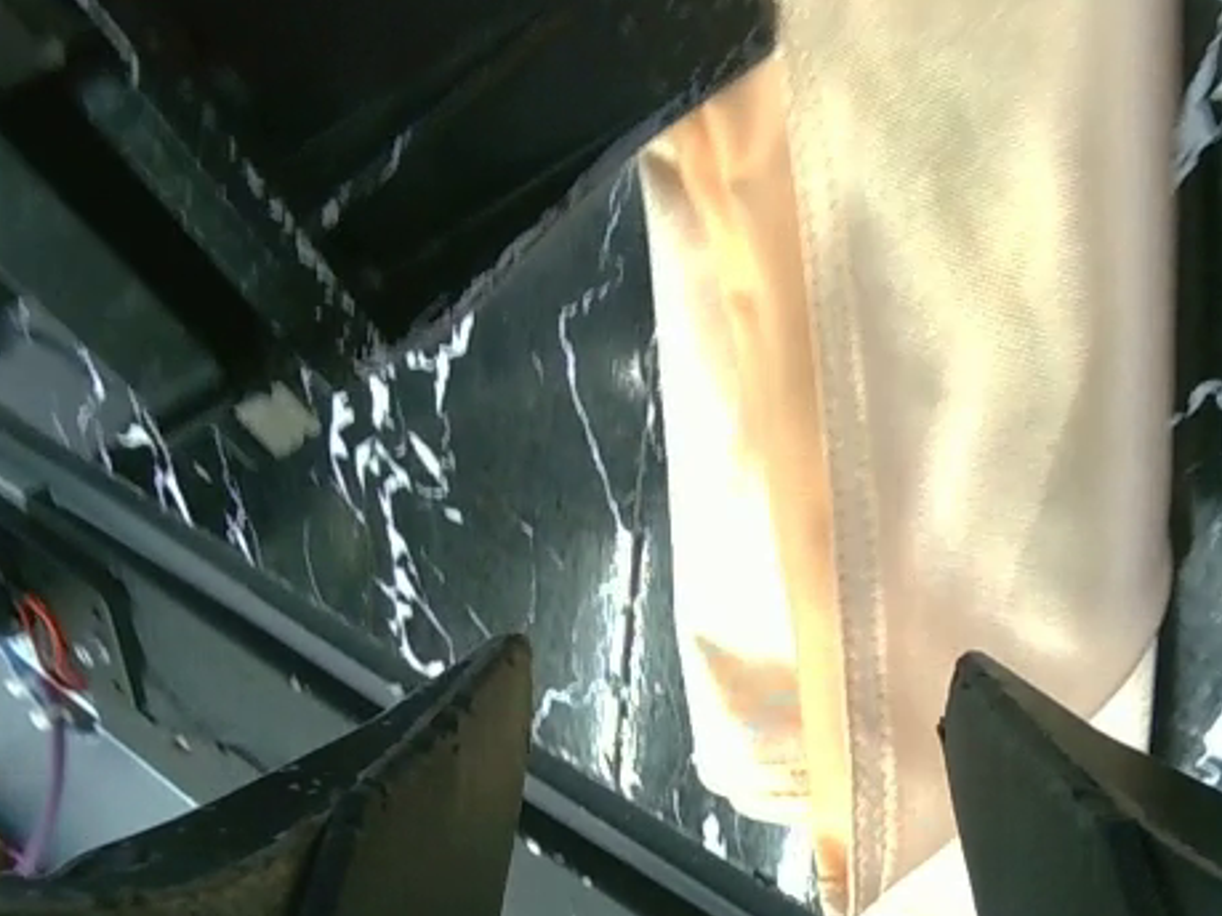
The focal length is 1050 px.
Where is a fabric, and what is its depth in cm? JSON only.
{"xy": [914, 240], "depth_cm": 16.4}
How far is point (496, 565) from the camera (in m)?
0.28
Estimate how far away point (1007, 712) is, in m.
0.11
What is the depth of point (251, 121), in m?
0.13
